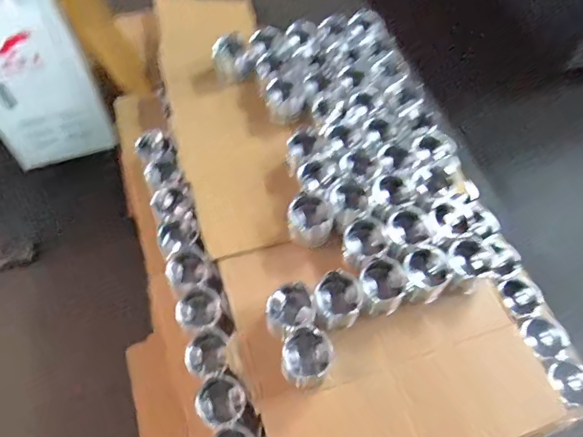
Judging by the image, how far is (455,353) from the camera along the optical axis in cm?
99.0

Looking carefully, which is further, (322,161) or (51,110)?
(51,110)

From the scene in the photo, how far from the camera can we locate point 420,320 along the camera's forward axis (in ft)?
3.338

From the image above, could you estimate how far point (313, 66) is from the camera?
129.0cm

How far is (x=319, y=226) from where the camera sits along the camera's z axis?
40.83 inches

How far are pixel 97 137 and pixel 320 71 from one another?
779 millimetres

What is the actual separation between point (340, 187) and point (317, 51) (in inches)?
18.02

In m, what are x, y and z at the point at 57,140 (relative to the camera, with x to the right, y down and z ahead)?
(-0.733, -0.246, 1.548)

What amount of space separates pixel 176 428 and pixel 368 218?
587mm

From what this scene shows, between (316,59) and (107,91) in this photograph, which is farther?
(107,91)

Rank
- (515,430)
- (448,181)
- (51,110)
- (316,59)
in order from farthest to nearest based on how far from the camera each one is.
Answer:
1. (51,110)
2. (316,59)
3. (448,181)
4. (515,430)

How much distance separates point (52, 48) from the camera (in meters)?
1.371

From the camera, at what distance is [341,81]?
1266 millimetres

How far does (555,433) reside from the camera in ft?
3.362

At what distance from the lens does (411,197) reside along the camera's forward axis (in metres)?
1.087

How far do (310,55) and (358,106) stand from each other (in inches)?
8.50

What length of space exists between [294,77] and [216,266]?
0.552 metres

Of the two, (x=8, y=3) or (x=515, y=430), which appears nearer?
(x=515, y=430)

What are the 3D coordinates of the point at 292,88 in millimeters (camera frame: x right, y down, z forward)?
(2, -349, 1294)

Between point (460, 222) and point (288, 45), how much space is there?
2.222 ft

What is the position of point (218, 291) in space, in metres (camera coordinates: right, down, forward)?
(-0.154, 0.154, 1.028)

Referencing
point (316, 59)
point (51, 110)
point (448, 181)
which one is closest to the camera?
point (448, 181)

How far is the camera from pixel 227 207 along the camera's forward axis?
1.115 meters
